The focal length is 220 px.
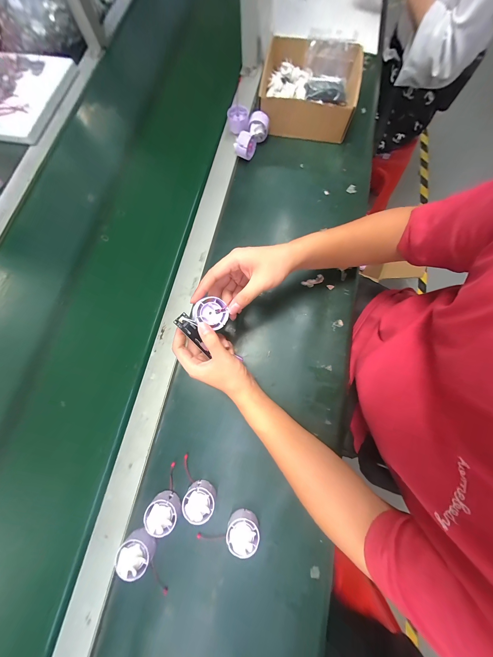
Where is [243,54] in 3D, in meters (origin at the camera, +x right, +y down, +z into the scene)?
(-0.008, -0.685, 0.546)

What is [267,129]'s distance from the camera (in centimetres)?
48.8

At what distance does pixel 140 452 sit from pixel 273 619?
0.296 m

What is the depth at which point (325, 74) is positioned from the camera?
0.532 meters

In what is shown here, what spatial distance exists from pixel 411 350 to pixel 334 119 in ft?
1.625

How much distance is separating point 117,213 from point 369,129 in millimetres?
661

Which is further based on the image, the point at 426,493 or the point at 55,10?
the point at 55,10

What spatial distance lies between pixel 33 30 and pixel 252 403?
994mm

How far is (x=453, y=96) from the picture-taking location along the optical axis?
691 millimetres

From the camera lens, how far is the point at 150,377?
38.5cm

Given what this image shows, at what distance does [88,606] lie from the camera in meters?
0.307

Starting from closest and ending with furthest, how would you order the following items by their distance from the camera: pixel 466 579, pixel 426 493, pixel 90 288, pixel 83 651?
pixel 466 579, pixel 426 493, pixel 83 651, pixel 90 288

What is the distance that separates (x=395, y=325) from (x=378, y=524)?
292mm

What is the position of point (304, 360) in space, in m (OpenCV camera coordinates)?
(0.105, 0.058, 0.395)

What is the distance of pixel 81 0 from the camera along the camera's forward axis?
0.508m

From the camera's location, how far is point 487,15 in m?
0.530

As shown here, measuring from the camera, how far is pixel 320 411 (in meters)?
0.374

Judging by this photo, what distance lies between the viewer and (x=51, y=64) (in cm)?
54.5

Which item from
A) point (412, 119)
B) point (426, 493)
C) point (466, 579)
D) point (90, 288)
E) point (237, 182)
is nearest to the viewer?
point (466, 579)

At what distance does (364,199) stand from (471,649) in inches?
24.44

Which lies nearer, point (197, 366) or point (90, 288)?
point (197, 366)

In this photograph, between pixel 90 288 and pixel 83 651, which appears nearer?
pixel 83 651

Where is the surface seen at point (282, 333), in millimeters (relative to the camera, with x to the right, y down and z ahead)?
(68, 9, 408)
